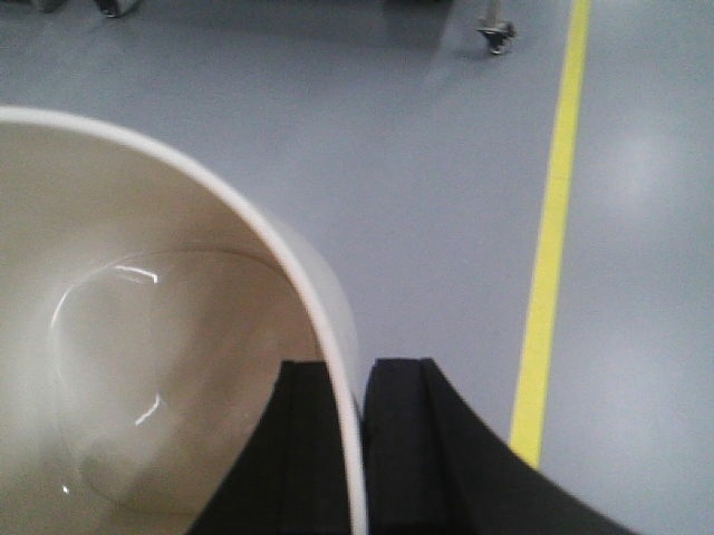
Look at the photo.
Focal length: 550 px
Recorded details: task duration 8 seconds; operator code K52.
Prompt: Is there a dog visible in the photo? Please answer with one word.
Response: No

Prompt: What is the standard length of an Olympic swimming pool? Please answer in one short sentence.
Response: An Olympic swimming pool is 50 metres long.

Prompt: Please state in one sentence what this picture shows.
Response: The picture shows a pale, round, open container held close to the camera by a black gripper above a grey floor with a yellow line.

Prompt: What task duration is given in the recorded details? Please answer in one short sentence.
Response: The task duration given is 8 seconds.

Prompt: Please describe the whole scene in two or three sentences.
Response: A pale, round container with a white rim fills much of the left side of the view, beside the dark fingers of a gripper. Behind it is a smooth grey floor marked with a yellow line. Caster wheels are visible near the top of the view.

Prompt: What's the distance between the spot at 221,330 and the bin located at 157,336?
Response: around 2.2 cm

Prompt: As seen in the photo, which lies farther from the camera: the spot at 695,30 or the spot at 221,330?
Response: the spot at 695,30

